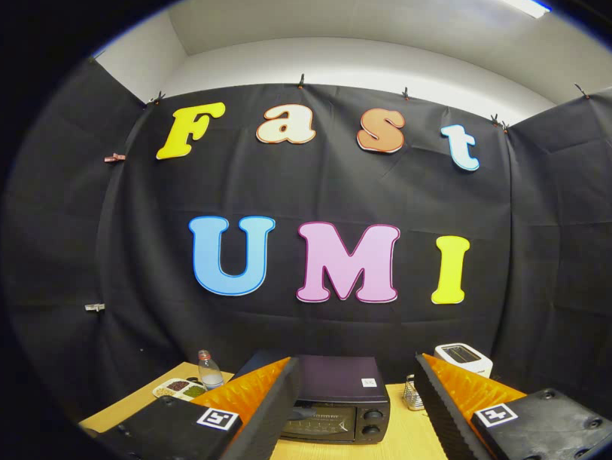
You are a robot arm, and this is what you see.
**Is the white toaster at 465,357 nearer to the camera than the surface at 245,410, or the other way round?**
surface at 245,410

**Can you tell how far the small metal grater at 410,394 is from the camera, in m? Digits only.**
0.53

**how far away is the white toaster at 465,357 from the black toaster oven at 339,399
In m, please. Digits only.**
0.47

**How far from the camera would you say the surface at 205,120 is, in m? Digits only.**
0.84

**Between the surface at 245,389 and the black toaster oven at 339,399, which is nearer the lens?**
surface at 245,389

